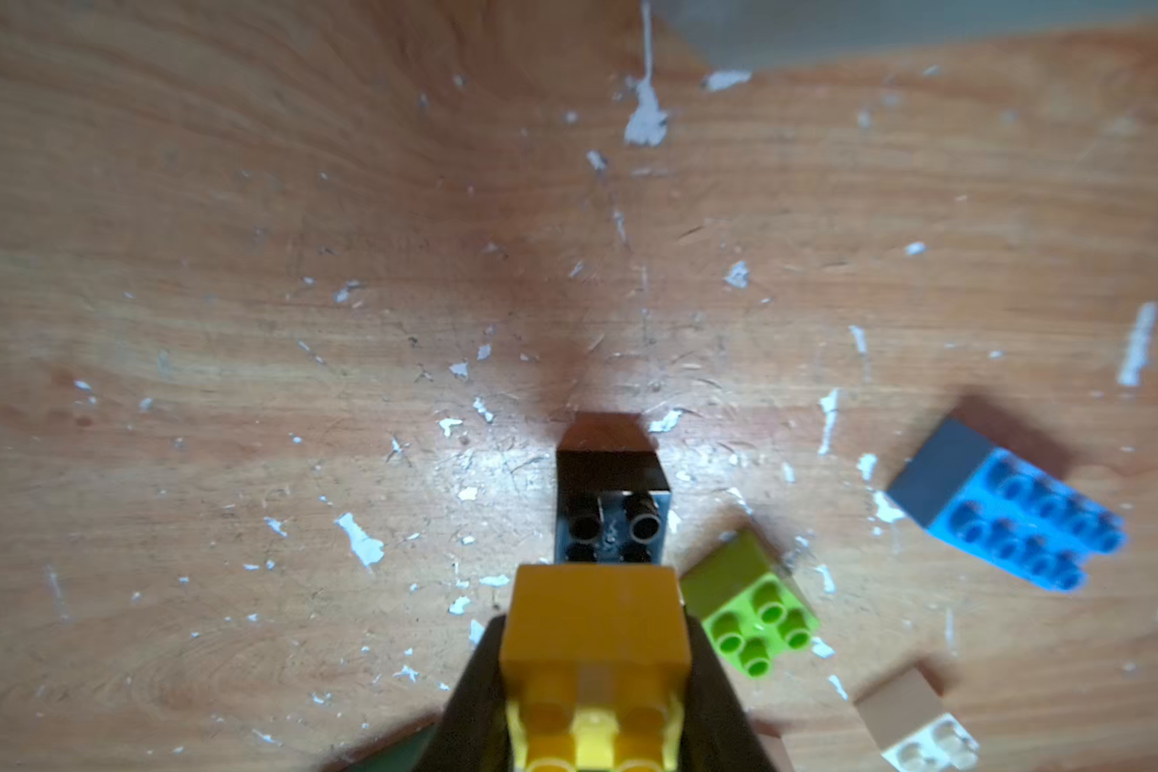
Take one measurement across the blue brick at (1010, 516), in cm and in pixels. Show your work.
Physical size ≈ 6.7 cm
Edges: (912, 458), (1084, 560)
Size in pixels = √((1084 − 912)² + (560 − 458)²) = 200 px
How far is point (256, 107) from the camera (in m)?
0.10
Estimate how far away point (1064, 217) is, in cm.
12.5
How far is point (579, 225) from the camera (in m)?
0.11
